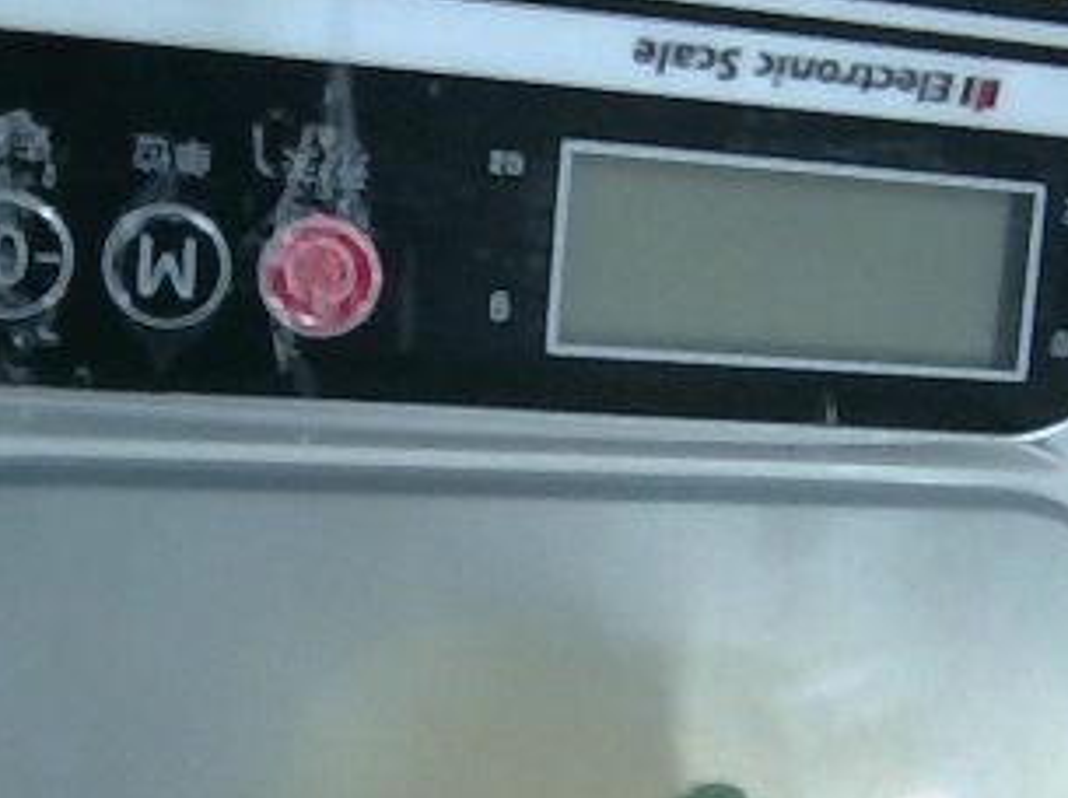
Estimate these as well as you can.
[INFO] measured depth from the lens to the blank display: 7.2 inches
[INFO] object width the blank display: 0.9 inches
